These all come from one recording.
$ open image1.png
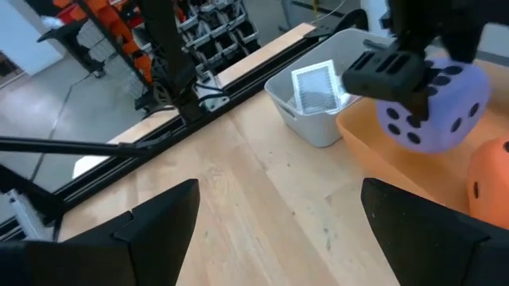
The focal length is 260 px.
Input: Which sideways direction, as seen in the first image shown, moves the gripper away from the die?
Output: Left
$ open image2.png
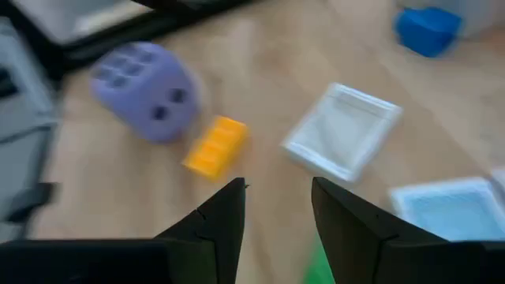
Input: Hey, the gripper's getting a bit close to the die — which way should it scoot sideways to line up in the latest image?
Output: Left
